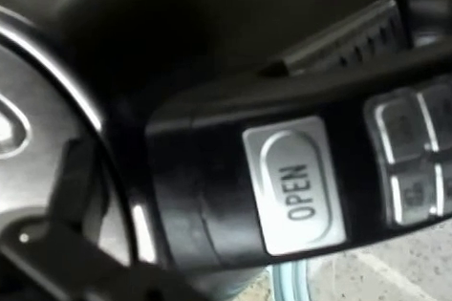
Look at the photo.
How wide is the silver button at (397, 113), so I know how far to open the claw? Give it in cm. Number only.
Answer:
1.0
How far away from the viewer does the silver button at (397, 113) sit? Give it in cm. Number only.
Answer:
14.7
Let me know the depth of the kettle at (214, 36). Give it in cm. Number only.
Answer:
19.4
